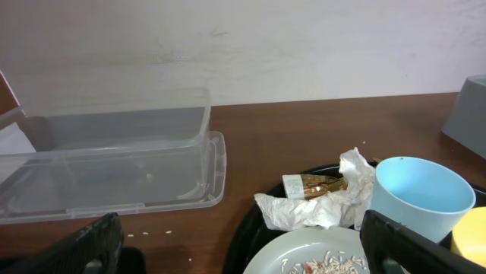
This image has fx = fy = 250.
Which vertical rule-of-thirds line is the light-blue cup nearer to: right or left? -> right
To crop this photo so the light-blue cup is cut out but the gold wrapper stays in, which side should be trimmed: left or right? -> right
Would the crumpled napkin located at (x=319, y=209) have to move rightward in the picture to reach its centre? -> no
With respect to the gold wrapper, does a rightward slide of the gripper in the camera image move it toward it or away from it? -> toward it
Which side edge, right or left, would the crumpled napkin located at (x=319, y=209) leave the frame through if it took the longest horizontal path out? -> left
